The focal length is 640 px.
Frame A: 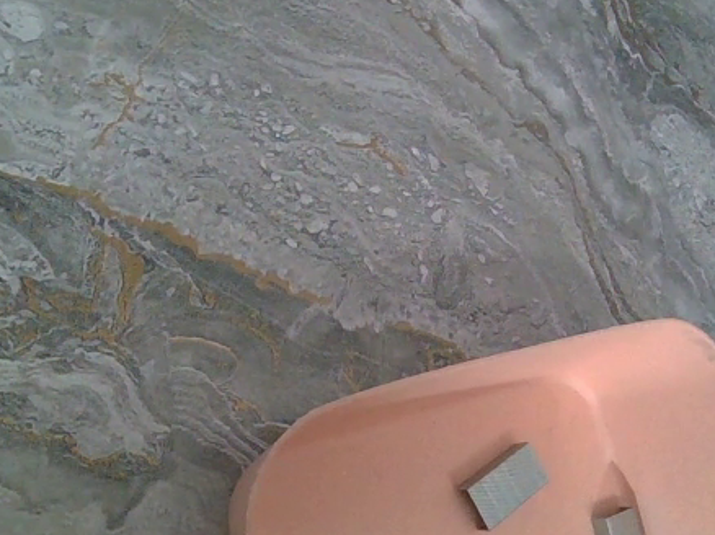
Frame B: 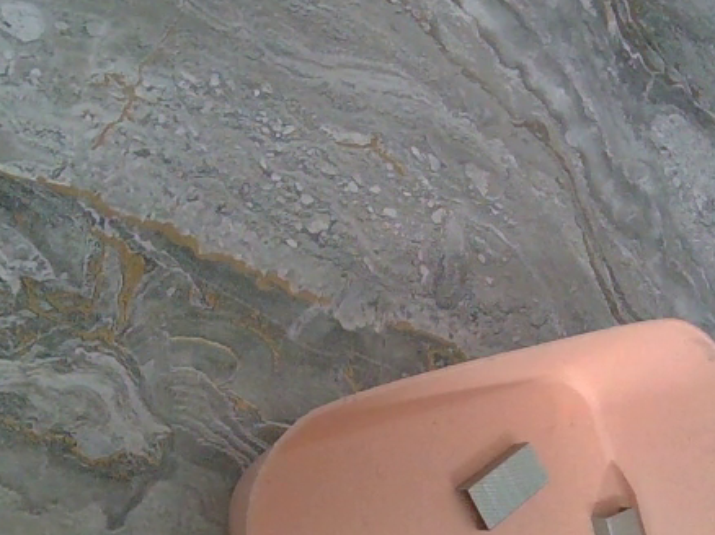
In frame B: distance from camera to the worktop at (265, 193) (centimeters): 16
